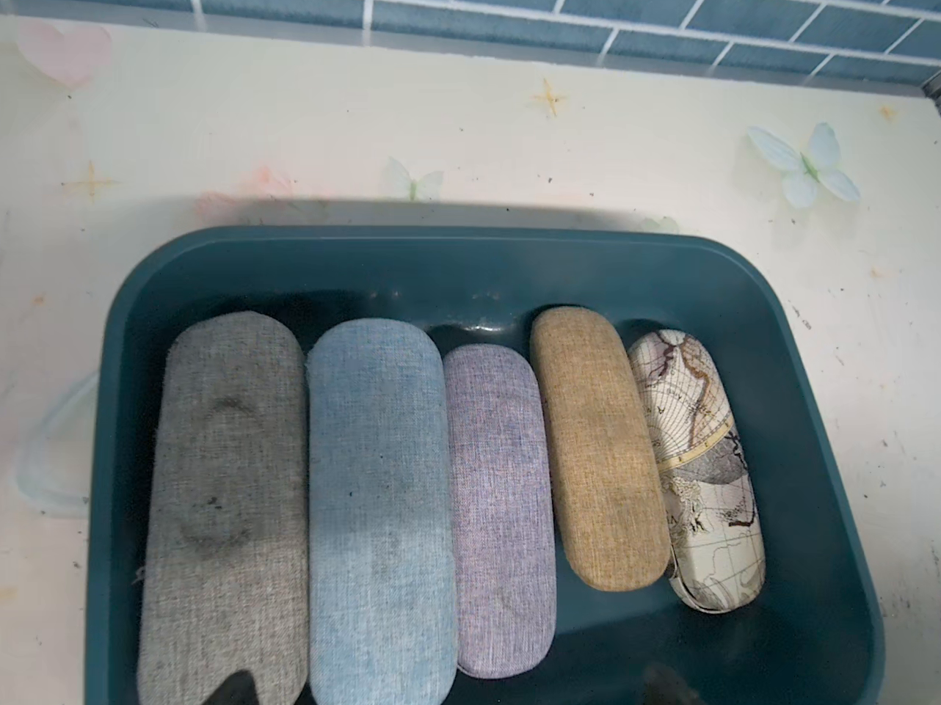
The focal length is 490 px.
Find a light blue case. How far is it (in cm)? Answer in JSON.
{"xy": [379, 427], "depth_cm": 20.7}
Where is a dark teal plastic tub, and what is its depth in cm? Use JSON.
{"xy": [785, 662], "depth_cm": 26.4}
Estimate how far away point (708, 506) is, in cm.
27.8
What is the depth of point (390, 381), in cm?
21.3
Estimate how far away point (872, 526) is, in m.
0.35
